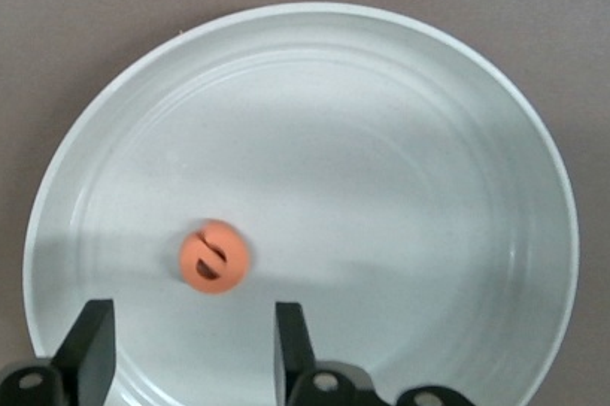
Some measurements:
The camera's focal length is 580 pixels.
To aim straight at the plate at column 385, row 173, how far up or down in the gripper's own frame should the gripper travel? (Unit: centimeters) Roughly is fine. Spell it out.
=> three centimetres up
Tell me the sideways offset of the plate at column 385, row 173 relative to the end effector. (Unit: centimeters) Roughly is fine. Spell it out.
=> seven centimetres to the right
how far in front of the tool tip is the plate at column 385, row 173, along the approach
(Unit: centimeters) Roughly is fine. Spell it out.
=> six centimetres
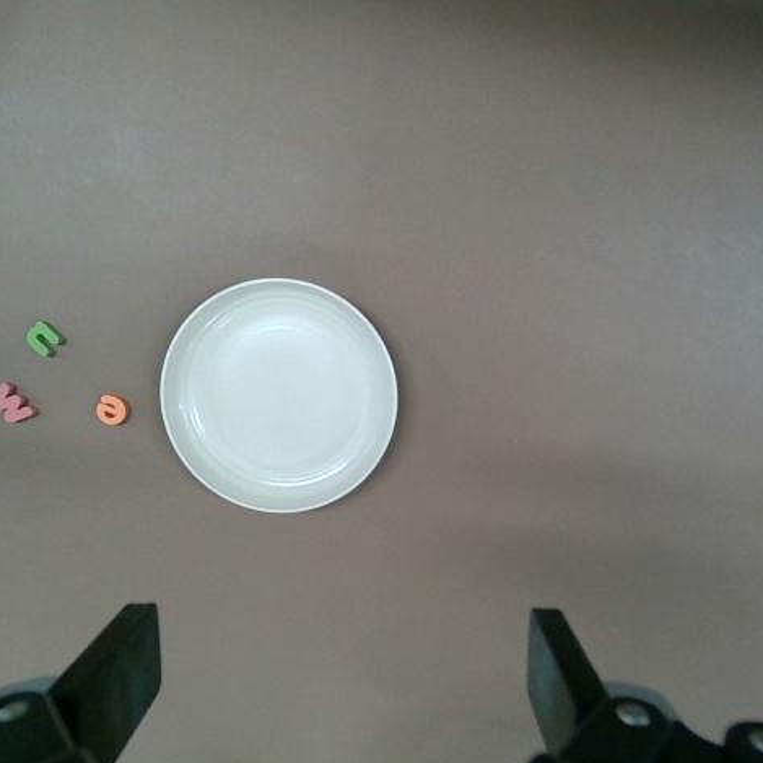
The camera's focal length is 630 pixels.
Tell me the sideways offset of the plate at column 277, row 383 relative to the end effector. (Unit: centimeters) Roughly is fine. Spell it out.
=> eight centimetres to the left
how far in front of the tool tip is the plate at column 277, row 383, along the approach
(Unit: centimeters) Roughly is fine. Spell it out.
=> thirty-nine centimetres
